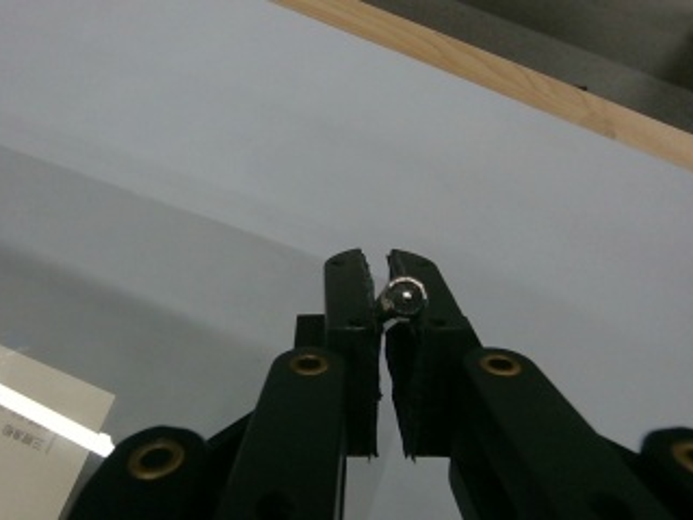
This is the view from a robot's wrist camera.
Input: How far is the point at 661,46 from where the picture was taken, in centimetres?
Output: 137.5 centimetres
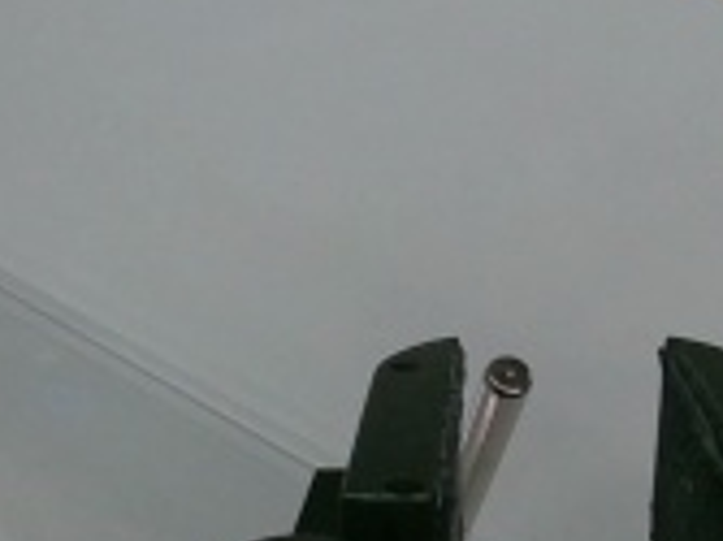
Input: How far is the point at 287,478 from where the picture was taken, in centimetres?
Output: 17.3 centimetres
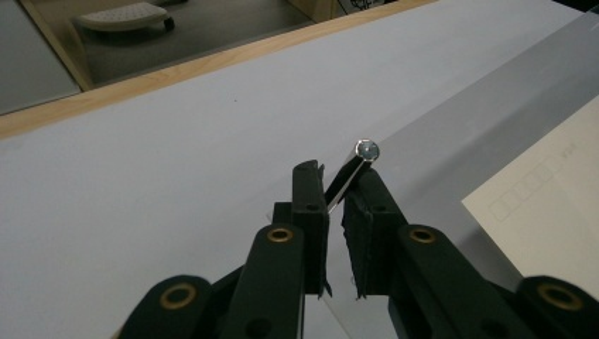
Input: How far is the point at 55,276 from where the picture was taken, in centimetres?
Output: 18.8 centimetres
